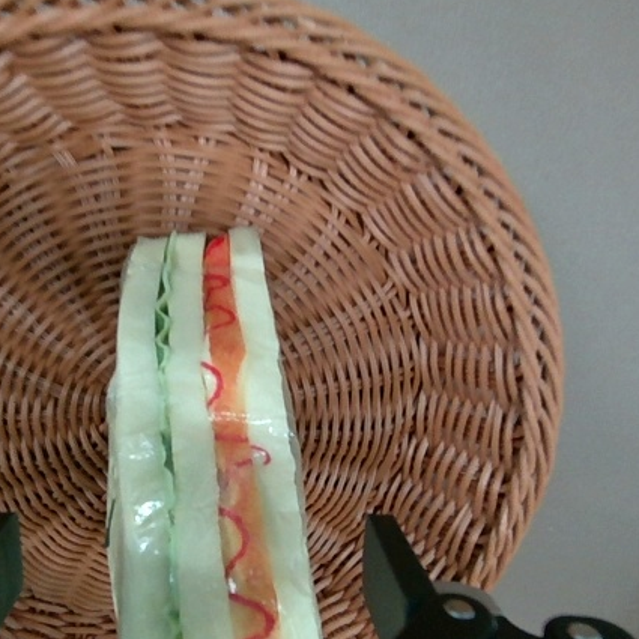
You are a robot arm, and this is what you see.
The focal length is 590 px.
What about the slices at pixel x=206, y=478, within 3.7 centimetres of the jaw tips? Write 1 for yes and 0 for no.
1
